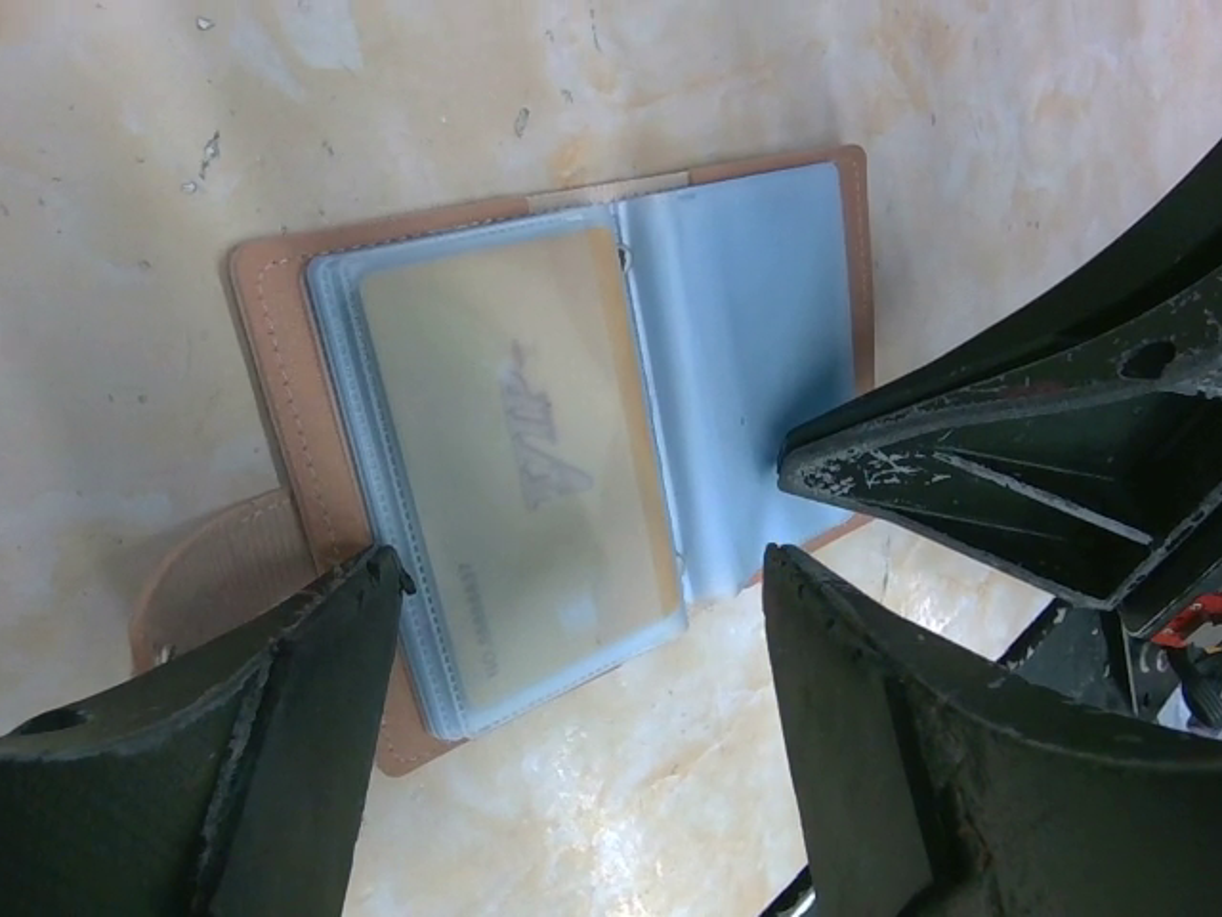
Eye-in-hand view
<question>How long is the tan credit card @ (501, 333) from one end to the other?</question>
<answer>88 mm</answer>
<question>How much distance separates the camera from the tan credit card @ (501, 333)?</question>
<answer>162 mm</answer>
